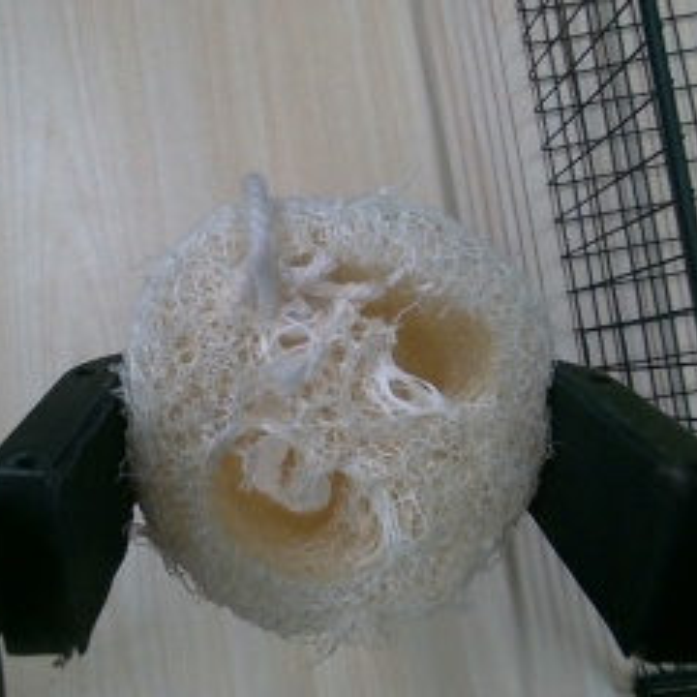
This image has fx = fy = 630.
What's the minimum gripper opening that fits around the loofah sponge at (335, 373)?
~5.0 centimetres
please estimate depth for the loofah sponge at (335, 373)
~6.9 centimetres
